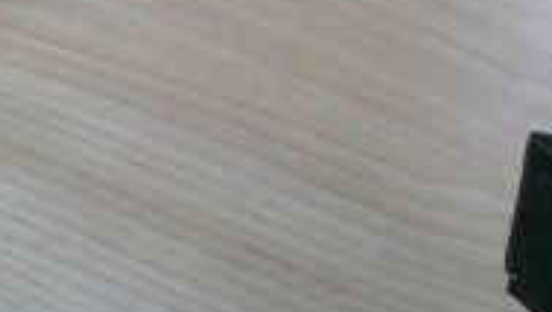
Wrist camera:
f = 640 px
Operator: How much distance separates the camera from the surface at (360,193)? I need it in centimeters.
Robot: Approx. 19.4 cm
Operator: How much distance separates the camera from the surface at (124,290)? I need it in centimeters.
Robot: Approx. 15.7 cm
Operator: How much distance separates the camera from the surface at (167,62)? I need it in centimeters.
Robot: Approx. 21.0 cm
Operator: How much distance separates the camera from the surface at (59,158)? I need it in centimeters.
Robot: Approx. 17.7 cm
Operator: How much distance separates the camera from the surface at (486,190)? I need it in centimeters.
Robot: Approx. 20.5 cm
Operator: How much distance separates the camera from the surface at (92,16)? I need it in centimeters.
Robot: Approx. 21.6 cm
